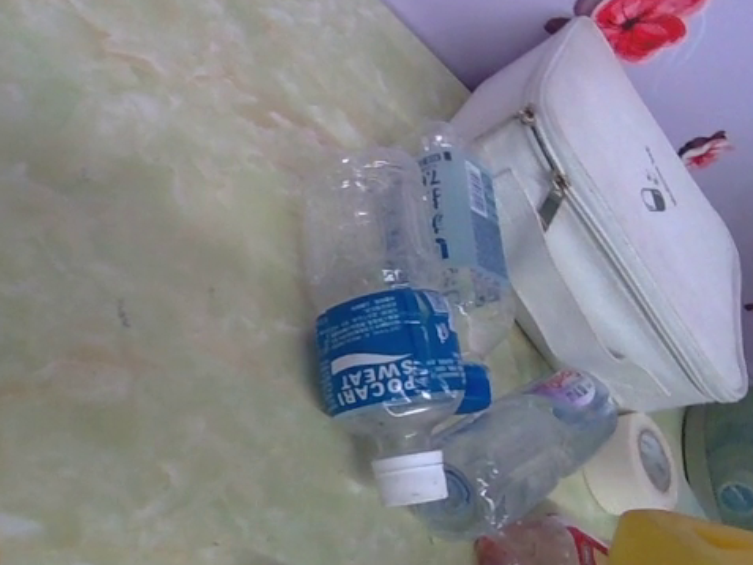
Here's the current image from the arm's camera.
What is the real-world size of the Pocari bottle at (390, 355) at its longest? Answer in a sentence. At full length, the Pocari bottle at (390, 355) measures close to 15.7 centimeters.
How wide should I open the fingers to get around the Pocari bottle at (390, 355)? Answer in a sentence. The estimated width of the Pocari bottle at (390, 355) is 6.1 centimeters.
Can you tell how far the tape roll at (632, 474) is from the camera? Answer in a sentence. In this image, the depth of the tape roll at (632, 474) is roughly 40.3 centimeters.
